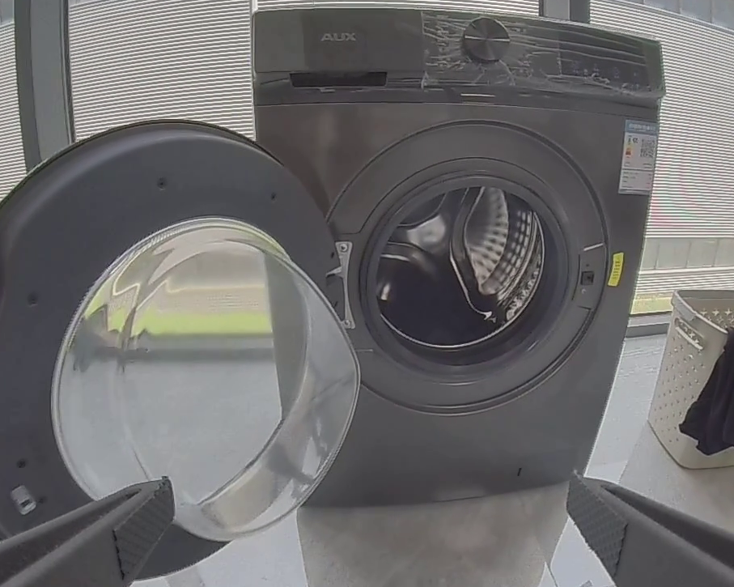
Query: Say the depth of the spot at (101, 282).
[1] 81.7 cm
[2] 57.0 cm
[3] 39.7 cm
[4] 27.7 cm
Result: [4]
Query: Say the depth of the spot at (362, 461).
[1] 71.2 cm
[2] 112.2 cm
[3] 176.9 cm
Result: [1]
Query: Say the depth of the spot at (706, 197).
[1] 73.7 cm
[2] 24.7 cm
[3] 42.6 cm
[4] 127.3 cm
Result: [4]
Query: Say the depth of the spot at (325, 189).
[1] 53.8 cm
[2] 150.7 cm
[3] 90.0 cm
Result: [1]
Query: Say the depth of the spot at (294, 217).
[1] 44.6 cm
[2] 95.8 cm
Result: [1]
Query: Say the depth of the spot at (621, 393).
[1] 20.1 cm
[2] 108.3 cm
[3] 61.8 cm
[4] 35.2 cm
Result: [2]
